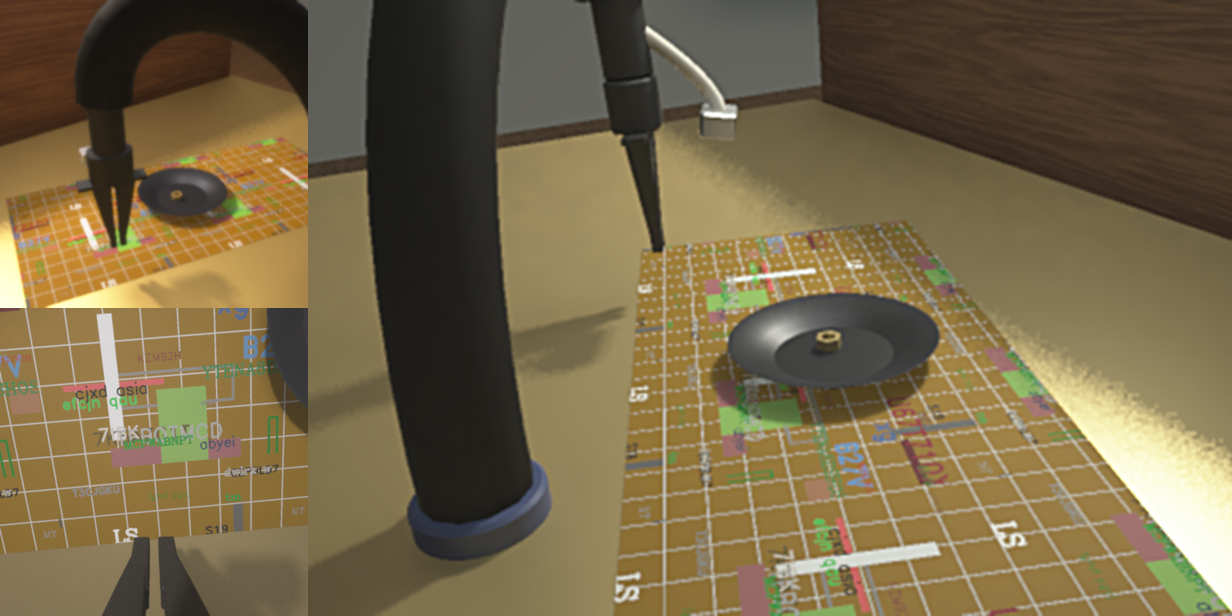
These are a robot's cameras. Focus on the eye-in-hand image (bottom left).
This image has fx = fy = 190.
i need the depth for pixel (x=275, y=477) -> 16.9 cm.
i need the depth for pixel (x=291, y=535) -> 18.0 cm.
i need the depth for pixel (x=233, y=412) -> 15.9 cm.
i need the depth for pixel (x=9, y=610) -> 18.4 cm.
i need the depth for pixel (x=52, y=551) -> 17.5 cm.
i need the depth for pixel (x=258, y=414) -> 16.0 cm.
